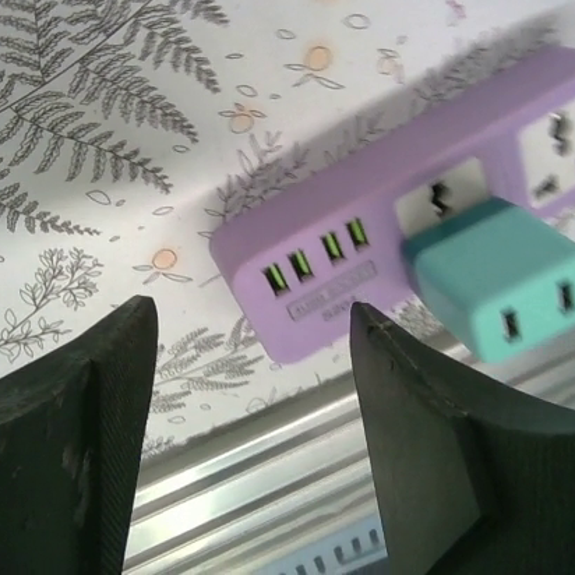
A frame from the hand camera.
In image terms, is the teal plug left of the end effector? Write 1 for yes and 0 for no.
0
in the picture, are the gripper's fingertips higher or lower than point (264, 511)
higher
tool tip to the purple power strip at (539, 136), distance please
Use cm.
12.0 cm
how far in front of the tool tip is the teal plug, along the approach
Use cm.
0.8 cm
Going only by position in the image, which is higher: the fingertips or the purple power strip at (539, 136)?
the purple power strip at (539, 136)
